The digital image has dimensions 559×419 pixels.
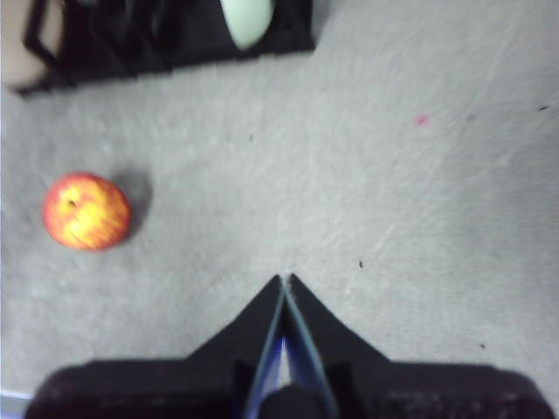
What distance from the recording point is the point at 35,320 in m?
0.422

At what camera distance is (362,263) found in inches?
12.68

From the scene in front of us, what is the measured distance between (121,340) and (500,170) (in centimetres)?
36.7

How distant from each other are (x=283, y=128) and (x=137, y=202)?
17.4 centimetres

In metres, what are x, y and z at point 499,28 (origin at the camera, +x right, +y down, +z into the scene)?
(0.180, -0.153, 0.335)

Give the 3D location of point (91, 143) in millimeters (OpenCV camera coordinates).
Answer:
(-228, -76, 462)

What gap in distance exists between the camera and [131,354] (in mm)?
373

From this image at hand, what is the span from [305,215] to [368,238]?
59mm

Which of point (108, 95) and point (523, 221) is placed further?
point (108, 95)

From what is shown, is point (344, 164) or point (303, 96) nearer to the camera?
point (344, 164)

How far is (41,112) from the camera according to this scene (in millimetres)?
506

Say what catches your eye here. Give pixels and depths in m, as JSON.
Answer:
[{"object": "rack", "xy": [166, 39], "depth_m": 0.445}, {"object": "apple", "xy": [86, 212], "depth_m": 0.356}]

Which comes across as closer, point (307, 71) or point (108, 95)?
point (307, 71)

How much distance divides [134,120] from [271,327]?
413 mm

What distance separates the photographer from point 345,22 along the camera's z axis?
1.272ft

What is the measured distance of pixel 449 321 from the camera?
0.291 m

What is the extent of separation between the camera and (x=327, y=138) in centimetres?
36.2

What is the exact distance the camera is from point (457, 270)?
0.977ft
